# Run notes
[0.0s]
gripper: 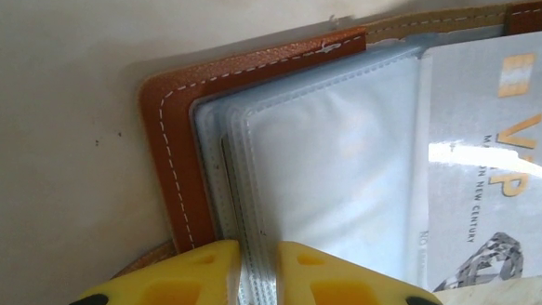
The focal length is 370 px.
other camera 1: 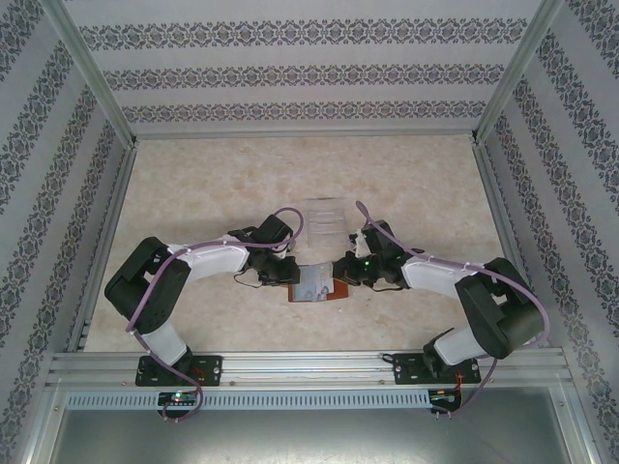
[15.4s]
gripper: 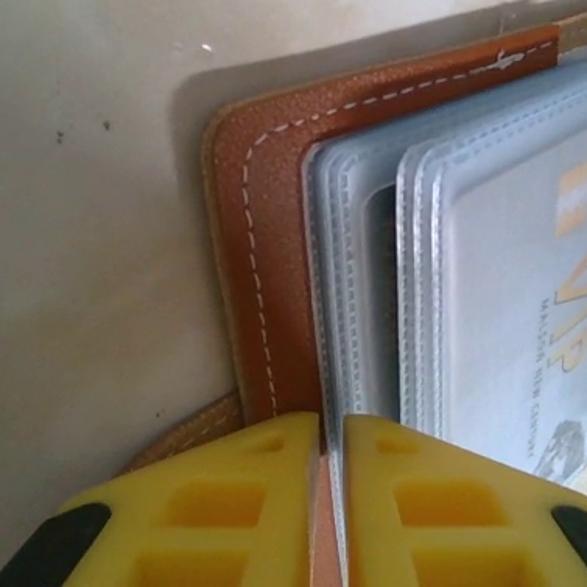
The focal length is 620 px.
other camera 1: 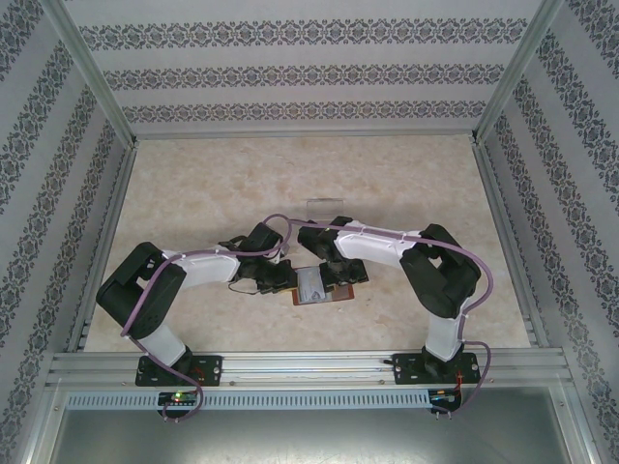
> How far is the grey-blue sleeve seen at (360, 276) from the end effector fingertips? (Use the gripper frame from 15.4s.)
About 0.031 metres from the grey-blue sleeve seen at (360, 276).
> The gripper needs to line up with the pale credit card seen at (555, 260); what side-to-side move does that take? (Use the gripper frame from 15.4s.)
Should be 0.035 metres to the right.
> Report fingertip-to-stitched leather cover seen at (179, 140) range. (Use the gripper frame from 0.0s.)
I'd put it at 0.039 metres.
